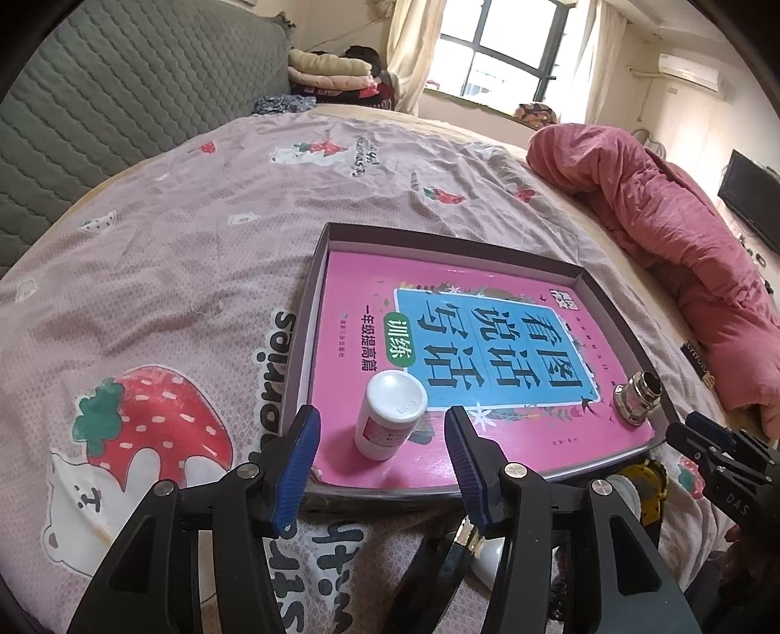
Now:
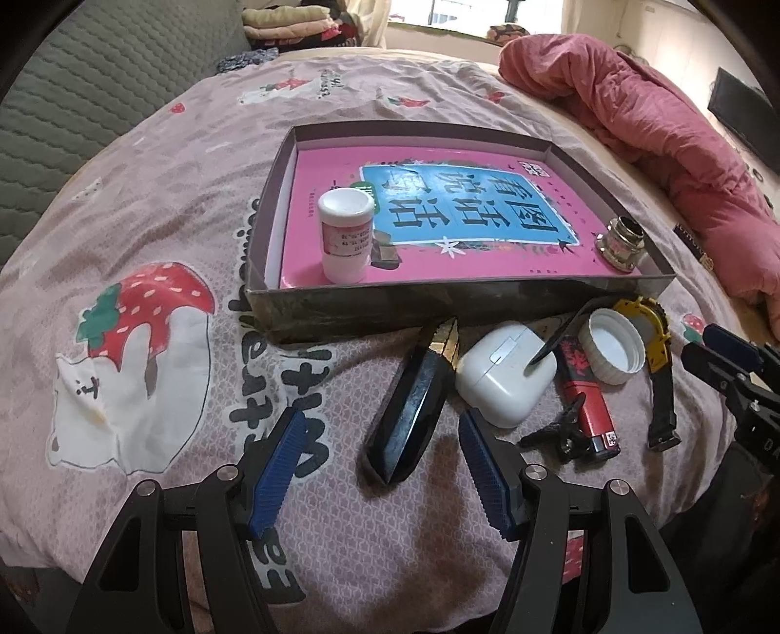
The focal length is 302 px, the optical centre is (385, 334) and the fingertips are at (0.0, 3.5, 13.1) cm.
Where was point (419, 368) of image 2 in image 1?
[444, 560]
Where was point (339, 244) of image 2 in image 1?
[383, 438]
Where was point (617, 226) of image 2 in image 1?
[638, 382]
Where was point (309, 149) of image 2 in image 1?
[341, 251]
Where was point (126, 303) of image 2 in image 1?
[130, 414]
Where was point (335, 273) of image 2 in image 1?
[369, 451]
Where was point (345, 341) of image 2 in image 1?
[376, 520]
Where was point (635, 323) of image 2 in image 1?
[637, 484]
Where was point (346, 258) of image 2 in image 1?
[386, 447]
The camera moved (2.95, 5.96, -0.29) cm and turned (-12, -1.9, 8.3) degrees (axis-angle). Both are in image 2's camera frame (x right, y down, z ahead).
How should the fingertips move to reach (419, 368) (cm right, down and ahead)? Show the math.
In image 1: (444, 560)
Lens distortion: too large to triangulate
Estimated depth ≈ 12.8 cm
Right of the camera = (x − centre x) × depth / focal length = (419 − 385) × 12.8 / 302 = 1.4 cm
Down from the camera = (y − centre y) × depth / focal length = (368 − 334) × 12.8 / 302 = 1.4 cm
From the fingertips = (right, down, depth) − fingertips = (1.4, 1.4, 12.8) − (0.0, 3.5, 13.1) = (1.4, -2.1, -0.3) cm
Between the fingers? no
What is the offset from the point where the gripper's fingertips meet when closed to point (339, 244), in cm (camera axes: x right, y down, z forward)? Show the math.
In image 1: (383, 438)
Lens distortion: small
Corrected for the turn = (383, 438) rotated by (12, 1.9, -8.3) degrees = (403, 370)
Disparity in y = 370 − 244 = 126 px
Pixels from centre = 370 − 334 = 36 px
Depth = (focal length × move down − pixels from centre × move ahead) / disparity = (302 × 5.96 − 36 × (-0.29)) / 126 = (1799.92 − (-10.44)) / 126 = 1810.36 / 126 = 14.4 cm
Right of the camera ≈ -2.3 cm
Down from the camera ≈ -4.5 cm
From the fingertips = (right, down, depth) − fingertips = (-2.3, -4.5, 14.4) − (0.0, 3.5, 13.1) = (-2.3, -8.0, 1.3) cm
Between the fingers? no
